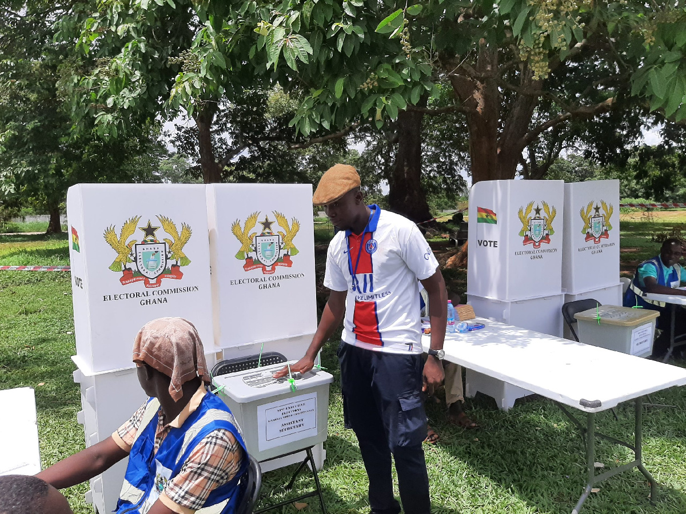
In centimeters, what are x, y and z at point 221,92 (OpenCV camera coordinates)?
(-127, -172, 548)

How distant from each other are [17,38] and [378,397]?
13.7 metres

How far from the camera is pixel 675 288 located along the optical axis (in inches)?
200

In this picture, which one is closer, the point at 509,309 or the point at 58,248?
the point at 509,309

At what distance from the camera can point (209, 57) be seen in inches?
196

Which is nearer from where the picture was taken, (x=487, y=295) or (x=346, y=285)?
(x=346, y=285)

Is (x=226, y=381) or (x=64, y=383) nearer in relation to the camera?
(x=226, y=381)

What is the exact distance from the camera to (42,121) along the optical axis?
12.7m

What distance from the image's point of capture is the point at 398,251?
260 centimetres

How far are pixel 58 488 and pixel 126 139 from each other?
947cm

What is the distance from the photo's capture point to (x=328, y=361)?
6145mm

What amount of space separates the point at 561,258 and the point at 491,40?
2185 mm

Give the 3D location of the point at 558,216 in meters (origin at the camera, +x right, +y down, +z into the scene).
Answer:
(2.07, -0.39, 5.05)

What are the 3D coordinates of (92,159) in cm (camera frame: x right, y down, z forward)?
(-644, -252, 1350)

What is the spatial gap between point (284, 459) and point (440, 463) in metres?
1.10

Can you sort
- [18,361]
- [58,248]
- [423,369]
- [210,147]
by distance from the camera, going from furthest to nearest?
[58,248] > [210,147] > [18,361] > [423,369]

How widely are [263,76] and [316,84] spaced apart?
40.1 inches

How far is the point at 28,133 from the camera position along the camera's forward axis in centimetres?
1293

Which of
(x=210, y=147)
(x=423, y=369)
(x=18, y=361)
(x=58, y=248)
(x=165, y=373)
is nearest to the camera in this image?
(x=165, y=373)

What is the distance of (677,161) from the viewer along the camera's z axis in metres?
15.2

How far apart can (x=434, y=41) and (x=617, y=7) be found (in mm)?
1435

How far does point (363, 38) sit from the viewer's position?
3961 mm

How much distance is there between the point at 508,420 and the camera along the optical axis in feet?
14.2
